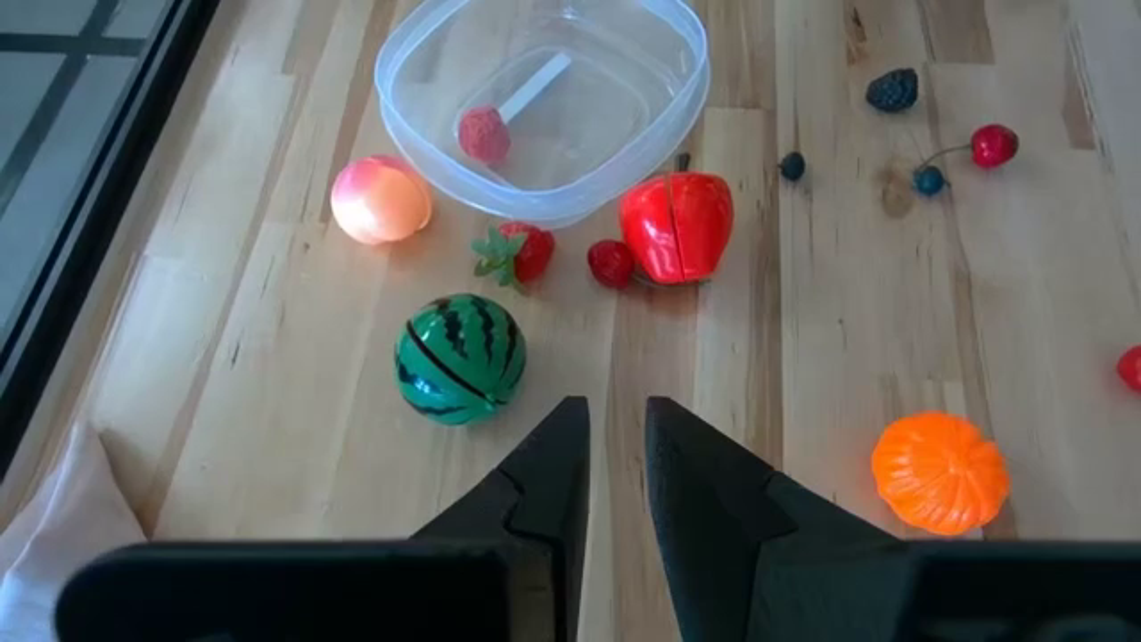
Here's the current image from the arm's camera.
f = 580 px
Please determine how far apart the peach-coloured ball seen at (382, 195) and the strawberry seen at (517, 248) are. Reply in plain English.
roughly 7.9cm
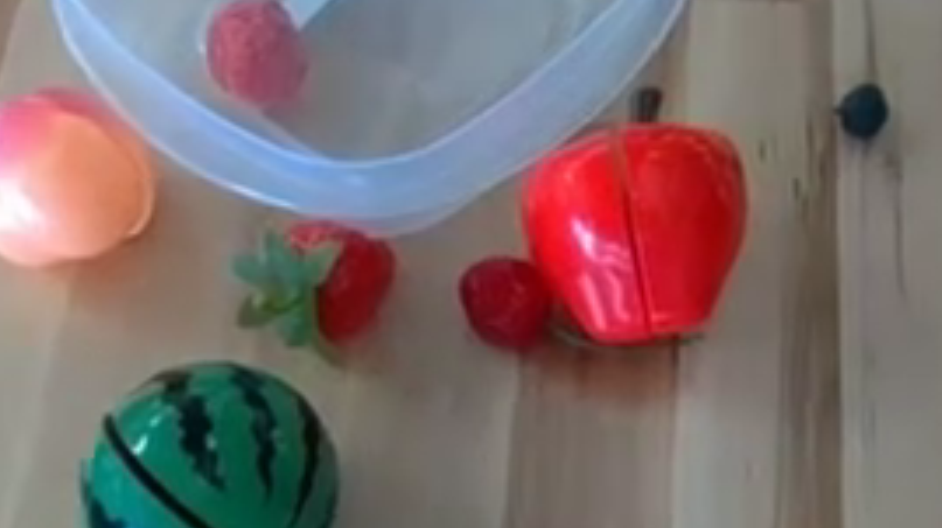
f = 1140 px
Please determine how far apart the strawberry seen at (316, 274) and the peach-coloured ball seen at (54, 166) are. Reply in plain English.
roughly 7.8cm
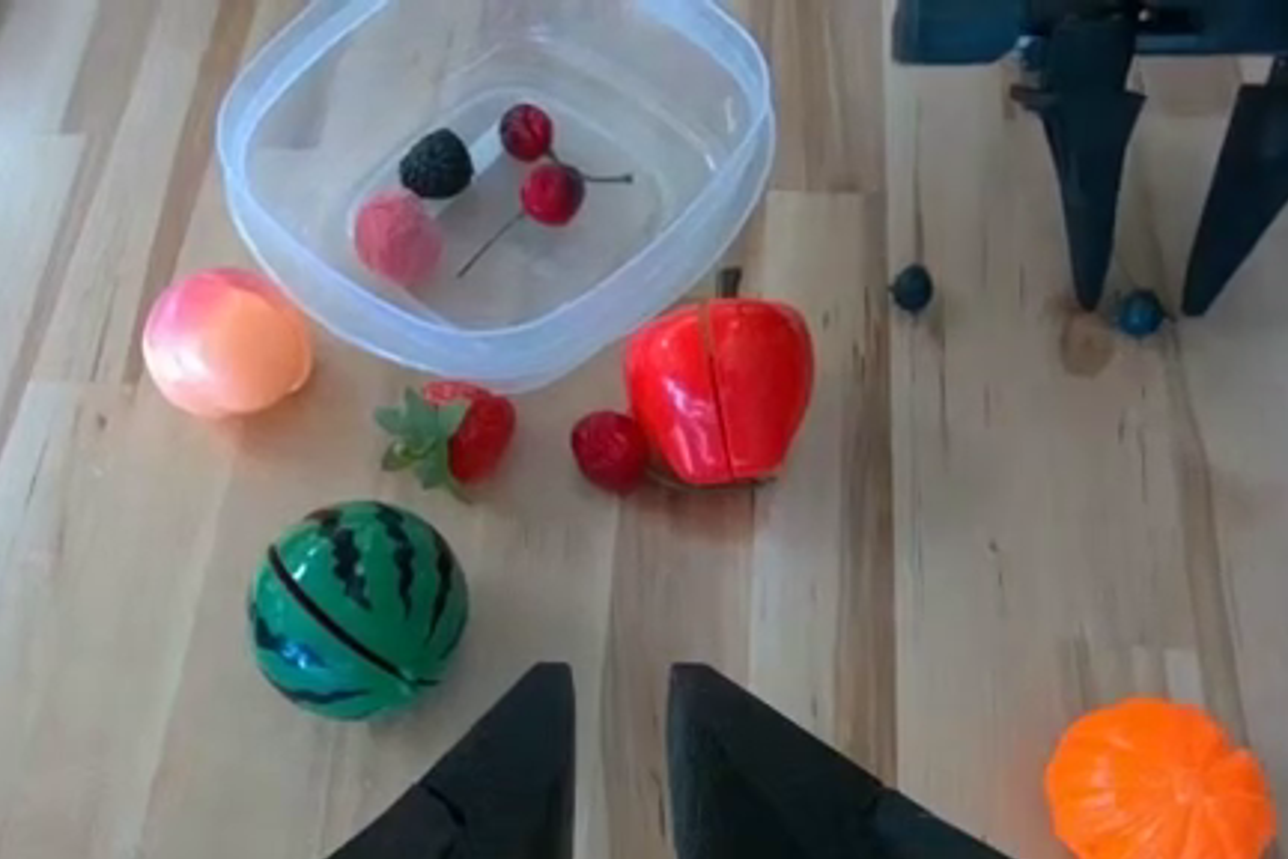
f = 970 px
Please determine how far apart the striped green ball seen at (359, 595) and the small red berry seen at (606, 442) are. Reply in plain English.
roughly 9.8cm
